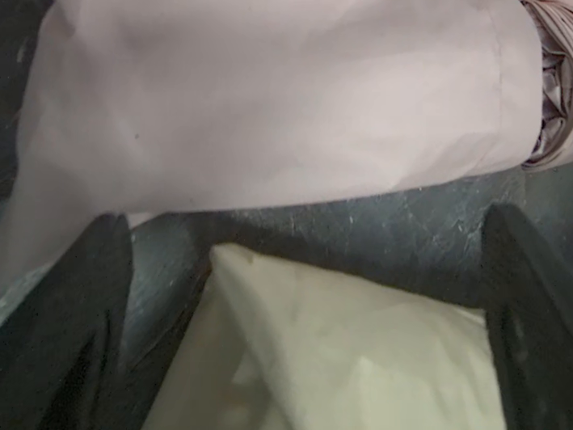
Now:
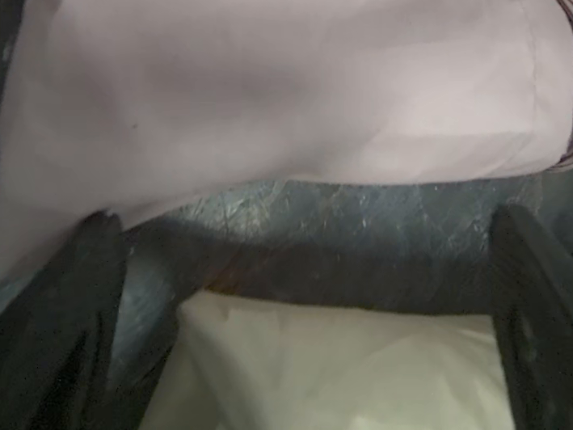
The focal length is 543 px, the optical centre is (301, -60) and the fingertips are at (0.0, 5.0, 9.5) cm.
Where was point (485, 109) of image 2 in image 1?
[453, 112]
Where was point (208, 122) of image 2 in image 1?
[201, 130]
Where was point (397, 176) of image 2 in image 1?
[377, 178]
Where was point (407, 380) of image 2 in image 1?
[406, 336]
